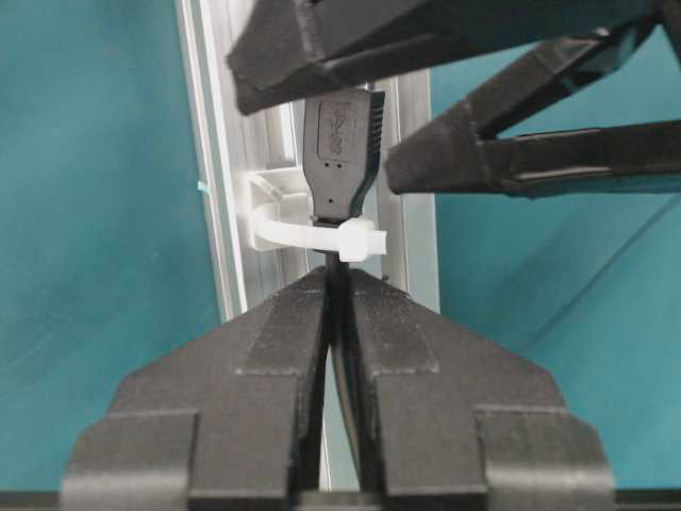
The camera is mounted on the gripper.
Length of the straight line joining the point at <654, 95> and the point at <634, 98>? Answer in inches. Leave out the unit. 0.4
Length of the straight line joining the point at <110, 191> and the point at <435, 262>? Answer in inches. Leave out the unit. 3.6
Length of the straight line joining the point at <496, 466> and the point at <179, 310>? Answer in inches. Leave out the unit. 5.6
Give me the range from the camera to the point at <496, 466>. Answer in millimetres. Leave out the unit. 70
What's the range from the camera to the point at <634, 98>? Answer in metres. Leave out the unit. 0.242
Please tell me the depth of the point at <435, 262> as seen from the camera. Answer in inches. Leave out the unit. 7.9
